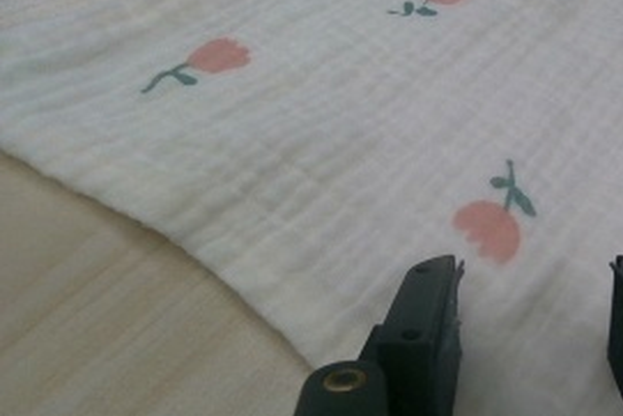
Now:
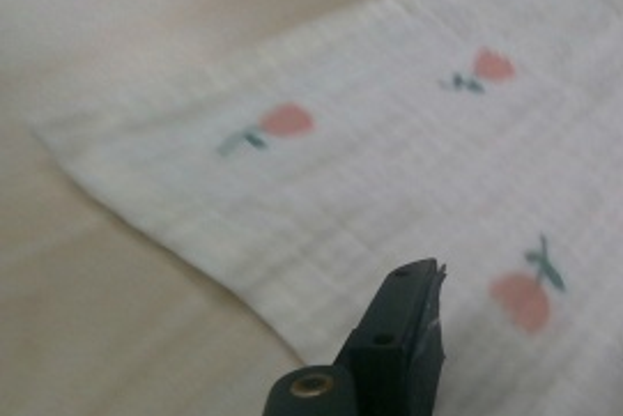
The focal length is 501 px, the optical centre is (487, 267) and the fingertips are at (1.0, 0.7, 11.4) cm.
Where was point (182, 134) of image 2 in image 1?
[97, 73]
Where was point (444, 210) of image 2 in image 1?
[400, 139]
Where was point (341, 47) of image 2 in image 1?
out of view
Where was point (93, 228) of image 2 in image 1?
out of view
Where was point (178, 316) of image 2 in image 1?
[98, 262]
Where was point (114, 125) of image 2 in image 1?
[14, 65]
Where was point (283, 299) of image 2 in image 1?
[223, 240]
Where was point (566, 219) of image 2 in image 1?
[533, 142]
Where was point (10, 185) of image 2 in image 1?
out of view
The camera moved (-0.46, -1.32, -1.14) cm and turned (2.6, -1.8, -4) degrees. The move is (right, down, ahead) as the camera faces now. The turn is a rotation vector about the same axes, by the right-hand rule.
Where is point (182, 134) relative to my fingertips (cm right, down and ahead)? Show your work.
Match in image 1: (97, 73)
Lens distortion: small
Corrected for the turn = (97, 73) rotated by (-2.6, 1.8, 4) degrees = (141, 78)
Parallax in y = 78 - 134 = -56 px
Pixels from centre = 78 - 267 = -189 px
Depth = (focal length * move down - pixels from centre * move ahead) / parallax = (501 * (-1.32) - (-189) * (-1.14)) / (-56) = (-661.32 - 215.46) / (-56) = -876.78 / (-56) = 15.7 cm
Right of the camera = (x - centre x) * depth / focal length = (182 - 487) * 15.7 / 501 = -9.6 cm
Down from the camera = (y - centre y) * depth / focal length = (134 - 267) * 15.7 / 501 = -4.2 cm
From the fingertips = (right, down, depth) - fingertips = (-9.6, -4.2, 15.7) - (1.0, 0.7, 11.4) = (-10.6, -4.9, 4.3) cm
Between the fingers? no
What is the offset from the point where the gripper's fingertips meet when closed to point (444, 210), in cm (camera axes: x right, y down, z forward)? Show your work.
Match in image 1: (400, 139)
Lens distortion: small
Corrected for the turn = (400, 139) rotated by (-2.6, 1.8, 4) degrees = (425, 158)
Parallax in y = 158 - 210 = -52 px
Pixels from centre = 158 - 267 = -109 px
Depth = (focal length * move down - pixels from centre * move ahead) / parallax = (501 * (-1.32) - (-109) * (-1.14)) / (-52) = (-661.32 - 124.26) / (-52) = -785.58 / (-52) = 15.1 cm
Right of the camera = (x - centre x) * depth / focal length = (444 - 487) * 15.1 / 501 = -1.3 cm
Down from the camera = (y - centre y) * depth / focal length = (210 - 267) * 15.1 / 501 = -1.7 cm
From the fingertips = (right, down, depth) - fingertips = (-1.3, -1.7, 15.1) - (1.0, 0.7, 11.4) = (-2.3, -2.4, 3.7) cm
Between the fingers? no
